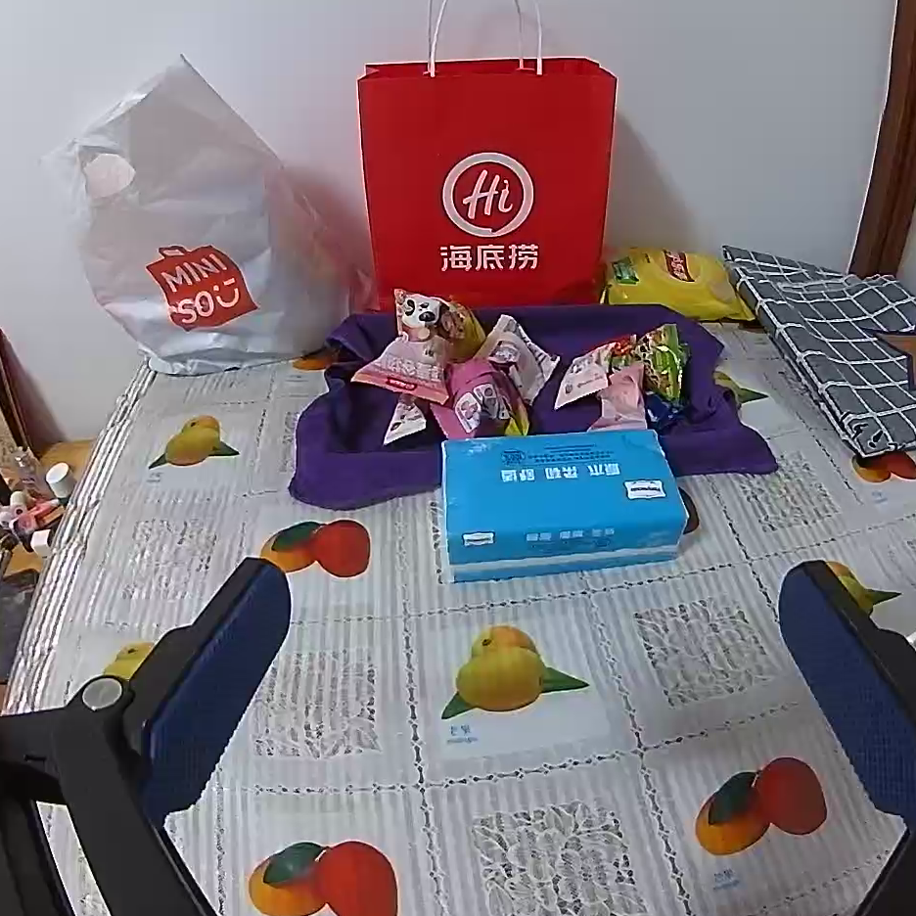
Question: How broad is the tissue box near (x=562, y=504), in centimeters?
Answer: 9.4

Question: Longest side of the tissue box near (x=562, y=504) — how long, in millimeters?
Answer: 154

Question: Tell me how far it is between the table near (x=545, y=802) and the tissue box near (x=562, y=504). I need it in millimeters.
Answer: 183

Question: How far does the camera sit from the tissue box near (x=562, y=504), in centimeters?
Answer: 37.4

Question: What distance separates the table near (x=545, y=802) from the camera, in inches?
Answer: 10.7

